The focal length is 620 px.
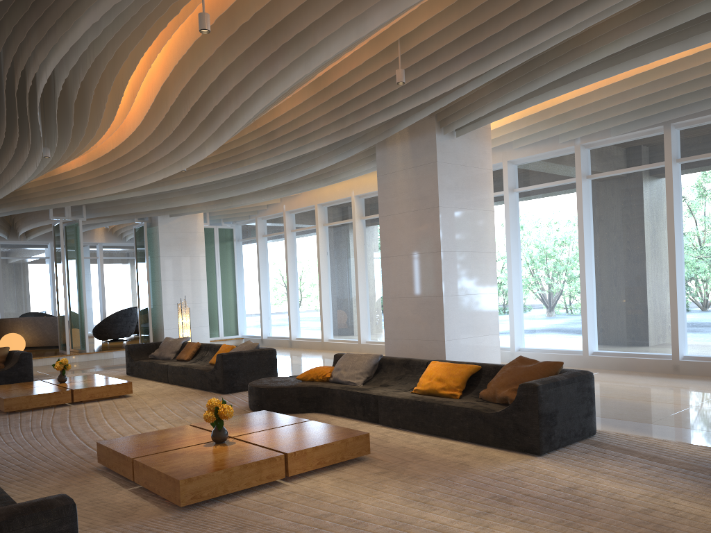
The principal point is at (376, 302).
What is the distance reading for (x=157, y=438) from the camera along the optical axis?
5118 millimetres

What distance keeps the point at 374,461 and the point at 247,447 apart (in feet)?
3.30

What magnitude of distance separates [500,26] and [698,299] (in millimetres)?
5168

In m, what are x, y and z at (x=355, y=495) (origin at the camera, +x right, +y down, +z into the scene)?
(-0.14, 1.29, 4.11)

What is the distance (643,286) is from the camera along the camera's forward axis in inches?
361

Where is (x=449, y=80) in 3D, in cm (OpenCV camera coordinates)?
(78, -239, 664)

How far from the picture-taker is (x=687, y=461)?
177 inches

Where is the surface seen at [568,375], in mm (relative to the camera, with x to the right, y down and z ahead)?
(1603, 618, 5155)

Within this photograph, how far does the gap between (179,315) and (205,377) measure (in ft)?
12.6

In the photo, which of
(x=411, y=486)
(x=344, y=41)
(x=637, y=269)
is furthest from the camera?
(x=637, y=269)

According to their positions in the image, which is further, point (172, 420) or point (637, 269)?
point (637, 269)

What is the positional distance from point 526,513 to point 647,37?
14.1ft

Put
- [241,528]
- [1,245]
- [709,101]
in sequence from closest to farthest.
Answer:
[241,528] → [709,101] → [1,245]

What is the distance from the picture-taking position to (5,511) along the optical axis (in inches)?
93.4

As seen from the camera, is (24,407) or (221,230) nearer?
(24,407)

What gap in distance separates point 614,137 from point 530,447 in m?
6.13

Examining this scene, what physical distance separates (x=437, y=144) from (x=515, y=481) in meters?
5.53

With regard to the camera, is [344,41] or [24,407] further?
[24,407]

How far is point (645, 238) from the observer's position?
9.12m

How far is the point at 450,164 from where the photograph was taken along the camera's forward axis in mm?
8740

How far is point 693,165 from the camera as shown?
8.57 metres

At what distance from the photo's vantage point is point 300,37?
5.69m

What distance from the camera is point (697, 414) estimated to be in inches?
240
